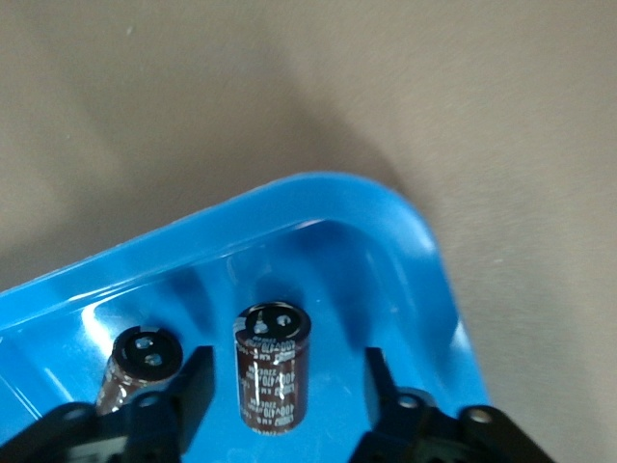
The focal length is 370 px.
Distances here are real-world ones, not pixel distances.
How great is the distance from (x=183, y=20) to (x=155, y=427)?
12.4 cm

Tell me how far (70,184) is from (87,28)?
0.061 metres

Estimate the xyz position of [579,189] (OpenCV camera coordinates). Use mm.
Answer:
(91, -16, 125)

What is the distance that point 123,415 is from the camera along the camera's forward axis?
10.8 cm

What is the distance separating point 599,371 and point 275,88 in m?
0.168

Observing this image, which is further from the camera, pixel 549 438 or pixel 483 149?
pixel 549 438

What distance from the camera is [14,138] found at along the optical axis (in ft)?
0.492

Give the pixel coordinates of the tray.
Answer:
(386,261)

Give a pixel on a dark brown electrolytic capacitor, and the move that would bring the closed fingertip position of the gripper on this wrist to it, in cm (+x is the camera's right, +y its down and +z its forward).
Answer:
[272,367], offset (-0.3, -1.8, -3.7)

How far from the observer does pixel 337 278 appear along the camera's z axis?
14.7cm

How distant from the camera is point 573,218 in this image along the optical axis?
0.129 metres

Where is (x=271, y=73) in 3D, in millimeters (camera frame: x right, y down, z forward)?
(-14, -55, 126)

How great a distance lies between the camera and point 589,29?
109mm

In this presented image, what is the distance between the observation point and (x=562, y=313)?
5.64 inches

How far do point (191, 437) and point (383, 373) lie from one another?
0.235ft

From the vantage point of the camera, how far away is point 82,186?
0.504 ft

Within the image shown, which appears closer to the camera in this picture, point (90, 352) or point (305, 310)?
point (305, 310)

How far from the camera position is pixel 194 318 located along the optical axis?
165 millimetres

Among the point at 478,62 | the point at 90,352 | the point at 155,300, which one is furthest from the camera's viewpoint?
the point at 90,352
